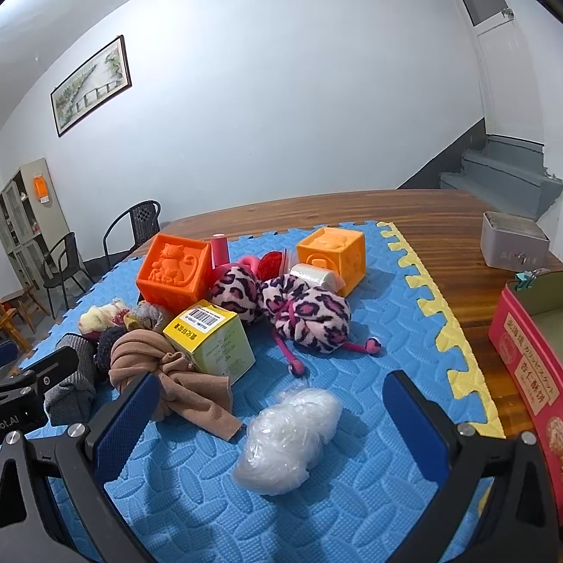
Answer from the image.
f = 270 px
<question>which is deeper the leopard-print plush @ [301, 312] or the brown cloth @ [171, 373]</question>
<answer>leopard-print plush</answer>
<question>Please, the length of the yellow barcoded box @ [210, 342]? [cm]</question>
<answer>6.7</answer>
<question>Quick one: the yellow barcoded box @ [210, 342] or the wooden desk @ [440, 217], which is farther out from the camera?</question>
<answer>wooden desk</answer>
